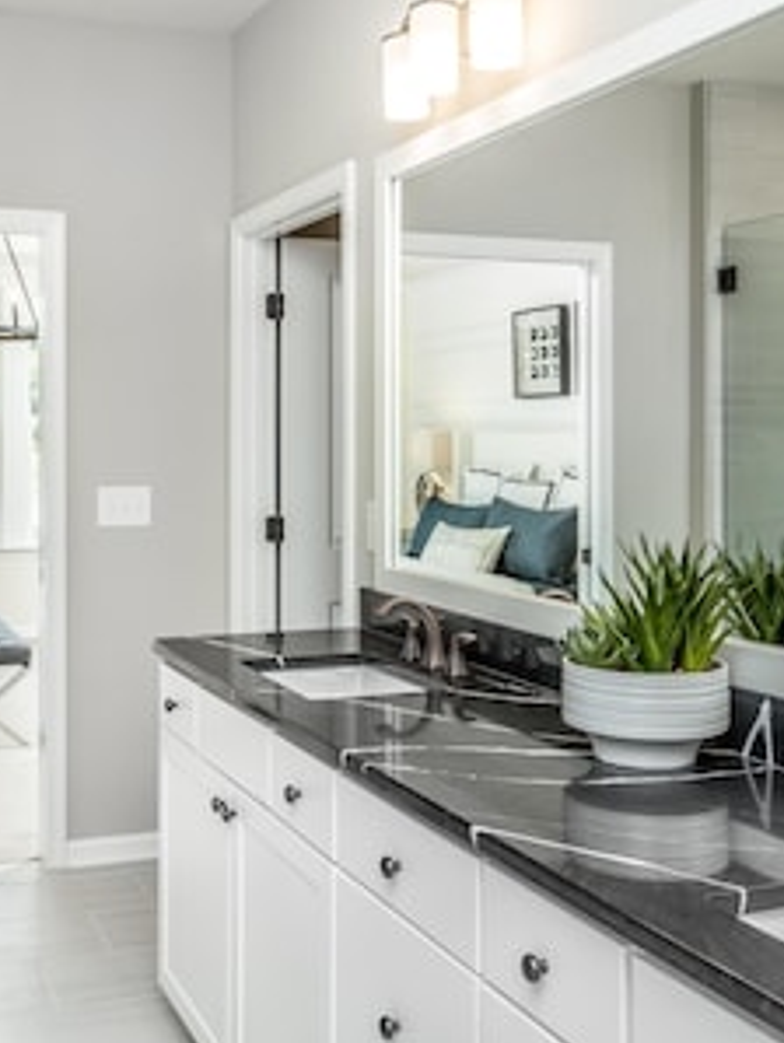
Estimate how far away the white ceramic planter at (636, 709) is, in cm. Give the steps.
Edges: (562, 714), (731, 719)
Actual size ≈ 24.9 cm
Size in pixels = √((731 − 562)² + (719 − 714)²) = 169 px
Focal length ≈ 1310 px
Distance from the camera = focal length × actual size / size in pixels = 1310 × 24.9 / 169 = 193.0 cm
